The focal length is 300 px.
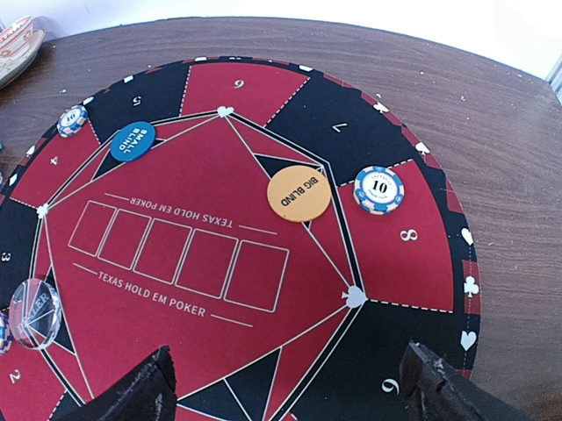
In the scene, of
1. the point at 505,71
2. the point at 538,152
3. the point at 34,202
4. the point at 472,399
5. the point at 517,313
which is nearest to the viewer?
the point at 472,399

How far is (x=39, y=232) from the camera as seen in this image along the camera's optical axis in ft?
0.70

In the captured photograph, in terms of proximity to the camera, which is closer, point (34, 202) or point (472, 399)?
point (472, 399)

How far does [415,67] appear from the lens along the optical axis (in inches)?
12.51

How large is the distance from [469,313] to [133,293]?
248 mm

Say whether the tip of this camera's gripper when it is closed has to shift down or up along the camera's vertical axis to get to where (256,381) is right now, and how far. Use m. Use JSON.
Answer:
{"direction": "down", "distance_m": 0.055}

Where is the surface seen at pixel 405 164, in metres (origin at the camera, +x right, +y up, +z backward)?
(0.104, 0.038, -0.243)

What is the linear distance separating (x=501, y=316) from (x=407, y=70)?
286 mm

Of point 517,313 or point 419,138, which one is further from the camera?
point 419,138

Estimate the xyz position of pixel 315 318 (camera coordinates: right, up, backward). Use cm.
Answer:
(2.0, -7.2, -18.6)

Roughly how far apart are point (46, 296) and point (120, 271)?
7.6cm

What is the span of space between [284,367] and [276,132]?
0.19 meters

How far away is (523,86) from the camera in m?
0.32

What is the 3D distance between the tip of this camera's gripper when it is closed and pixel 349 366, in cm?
10.0

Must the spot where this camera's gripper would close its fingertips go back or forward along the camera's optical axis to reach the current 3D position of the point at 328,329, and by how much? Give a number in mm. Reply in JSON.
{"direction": "forward", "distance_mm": 90}

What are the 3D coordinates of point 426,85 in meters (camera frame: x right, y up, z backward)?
(0.165, 0.144, -0.301)

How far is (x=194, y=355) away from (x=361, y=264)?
0.427 feet

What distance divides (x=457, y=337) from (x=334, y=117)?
0.21 meters

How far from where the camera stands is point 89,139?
26.5 centimetres

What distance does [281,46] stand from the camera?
334 mm

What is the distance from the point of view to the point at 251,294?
0.19m

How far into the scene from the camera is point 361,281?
197 millimetres

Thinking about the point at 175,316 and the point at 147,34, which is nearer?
the point at 175,316

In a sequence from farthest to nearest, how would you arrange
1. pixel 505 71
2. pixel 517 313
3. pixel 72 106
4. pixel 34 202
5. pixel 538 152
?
1. pixel 505 71
2. pixel 72 106
3. pixel 538 152
4. pixel 34 202
5. pixel 517 313

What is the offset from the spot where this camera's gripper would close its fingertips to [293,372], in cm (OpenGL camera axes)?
(0.4, -4.9, -7.8)

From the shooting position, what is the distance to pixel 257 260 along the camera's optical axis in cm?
20.5

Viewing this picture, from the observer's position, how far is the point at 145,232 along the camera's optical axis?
0.21 metres
